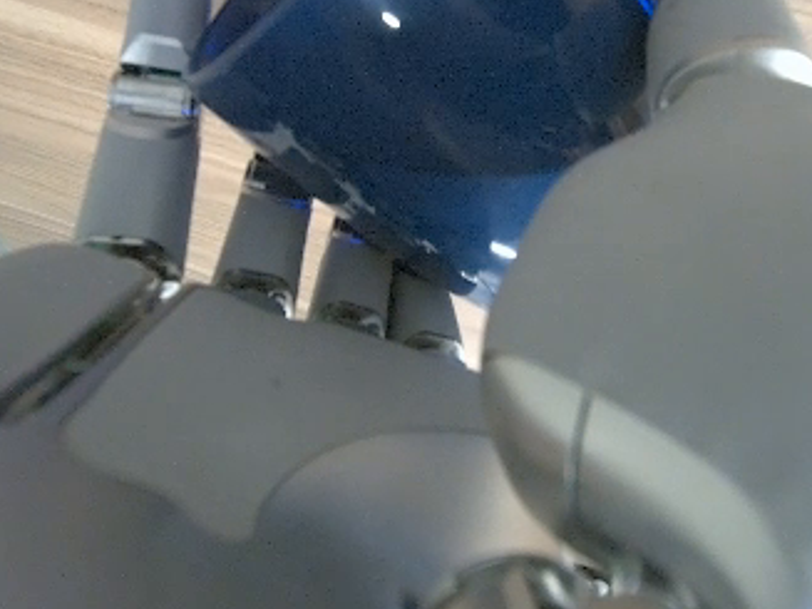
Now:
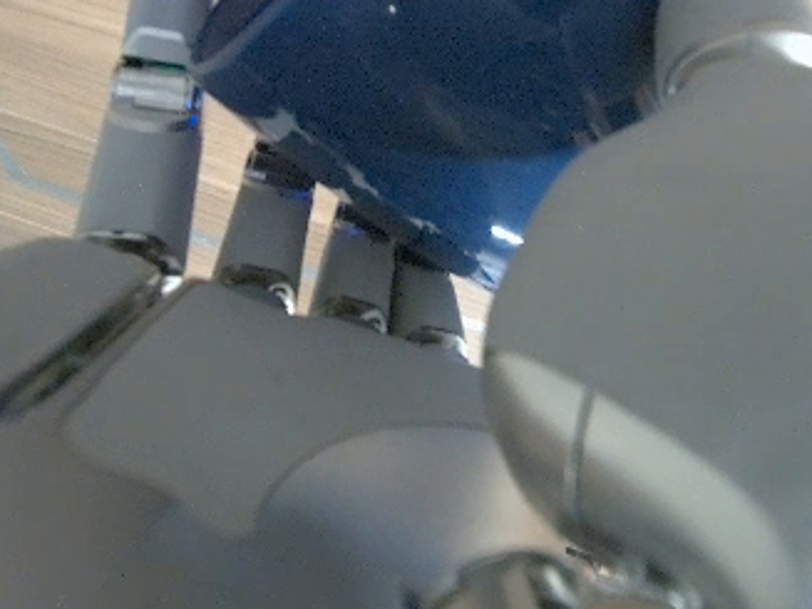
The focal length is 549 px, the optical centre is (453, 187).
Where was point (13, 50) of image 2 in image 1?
out of view
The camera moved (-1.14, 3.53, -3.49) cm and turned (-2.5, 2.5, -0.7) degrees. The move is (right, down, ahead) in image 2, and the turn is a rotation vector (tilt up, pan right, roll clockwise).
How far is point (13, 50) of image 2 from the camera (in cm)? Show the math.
Match in image 1: out of view, so can't triangulate
Estimated depth ≈ 32.9 cm
